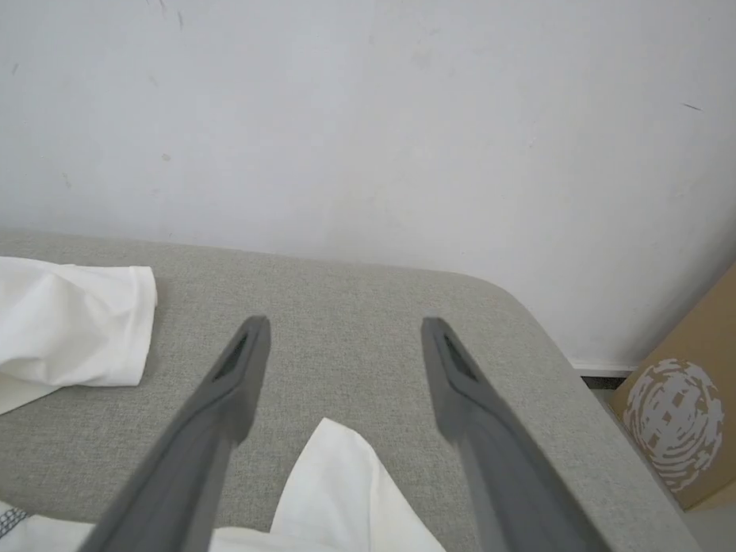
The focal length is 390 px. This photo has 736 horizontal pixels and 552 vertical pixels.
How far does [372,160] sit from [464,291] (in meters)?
0.204

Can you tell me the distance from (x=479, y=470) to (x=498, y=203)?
54.9cm

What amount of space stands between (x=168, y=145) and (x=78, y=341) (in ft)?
0.994

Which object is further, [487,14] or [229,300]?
[487,14]

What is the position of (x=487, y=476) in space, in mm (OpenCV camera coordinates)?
(20, 34, 67)

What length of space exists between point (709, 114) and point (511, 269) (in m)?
0.327

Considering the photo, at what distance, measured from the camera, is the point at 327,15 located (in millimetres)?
404

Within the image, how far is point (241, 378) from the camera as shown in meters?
0.085

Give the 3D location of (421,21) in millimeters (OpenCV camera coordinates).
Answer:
(57, -274, 421)

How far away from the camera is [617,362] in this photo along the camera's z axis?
33.25 inches

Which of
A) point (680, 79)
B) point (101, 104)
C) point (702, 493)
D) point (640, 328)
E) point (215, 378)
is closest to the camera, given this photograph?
point (215, 378)

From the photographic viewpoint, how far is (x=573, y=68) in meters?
0.472

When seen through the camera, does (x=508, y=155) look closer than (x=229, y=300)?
No

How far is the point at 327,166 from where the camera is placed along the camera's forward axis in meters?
0.505

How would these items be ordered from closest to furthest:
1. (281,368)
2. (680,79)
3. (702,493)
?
1. (281,368)
2. (680,79)
3. (702,493)

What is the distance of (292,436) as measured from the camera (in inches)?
9.30

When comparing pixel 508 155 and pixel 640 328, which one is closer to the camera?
pixel 508 155

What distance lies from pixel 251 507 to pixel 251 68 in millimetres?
421

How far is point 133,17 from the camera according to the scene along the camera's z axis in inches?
14.88

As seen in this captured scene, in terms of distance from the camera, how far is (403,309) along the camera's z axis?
15.18 inches

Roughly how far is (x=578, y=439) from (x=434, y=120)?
0.375 m

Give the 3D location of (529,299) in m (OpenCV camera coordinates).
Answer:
(0.282, 0.042, 0.701)

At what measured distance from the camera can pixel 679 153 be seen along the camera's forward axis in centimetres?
56.1
